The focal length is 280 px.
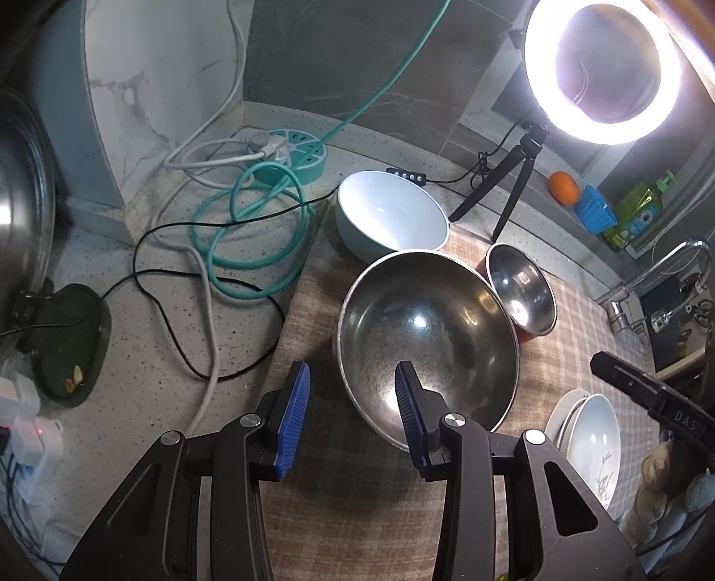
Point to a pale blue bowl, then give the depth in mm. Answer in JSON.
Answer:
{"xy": [389, 215], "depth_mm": 274}

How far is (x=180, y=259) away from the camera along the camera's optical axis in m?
0.252

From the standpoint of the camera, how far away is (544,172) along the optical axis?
459mm

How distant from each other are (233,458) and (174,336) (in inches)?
7.63

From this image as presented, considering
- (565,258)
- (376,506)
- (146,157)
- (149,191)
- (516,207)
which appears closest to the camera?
(376,506)

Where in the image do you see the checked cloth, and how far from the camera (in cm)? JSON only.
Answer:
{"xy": [313, 322], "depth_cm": 22.7}

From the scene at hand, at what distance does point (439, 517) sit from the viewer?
0.174 meters

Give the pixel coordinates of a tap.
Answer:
(650,271)

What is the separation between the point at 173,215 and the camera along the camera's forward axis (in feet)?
0.905

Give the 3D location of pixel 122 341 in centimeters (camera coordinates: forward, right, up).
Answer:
(19.7, -22.6, -4.3)

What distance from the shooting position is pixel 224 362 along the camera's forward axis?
0.730 feet

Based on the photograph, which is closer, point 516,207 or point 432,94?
point 432,94

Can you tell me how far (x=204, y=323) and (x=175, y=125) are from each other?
0.248m

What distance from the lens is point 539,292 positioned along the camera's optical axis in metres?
0.272

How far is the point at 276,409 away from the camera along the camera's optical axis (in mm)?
86

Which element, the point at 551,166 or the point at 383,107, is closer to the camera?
the point at 383,107

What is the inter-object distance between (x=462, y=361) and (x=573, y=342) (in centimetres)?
27.6

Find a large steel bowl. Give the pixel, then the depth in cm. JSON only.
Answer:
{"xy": [429, 340], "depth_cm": 20.5}

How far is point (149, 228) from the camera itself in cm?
25.2

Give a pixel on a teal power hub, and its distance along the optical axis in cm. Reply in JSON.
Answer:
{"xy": [291, 154], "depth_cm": 33.5}

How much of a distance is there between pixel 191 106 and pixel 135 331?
281mm

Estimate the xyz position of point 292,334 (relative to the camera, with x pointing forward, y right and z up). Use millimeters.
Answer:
(214, -48, -30)
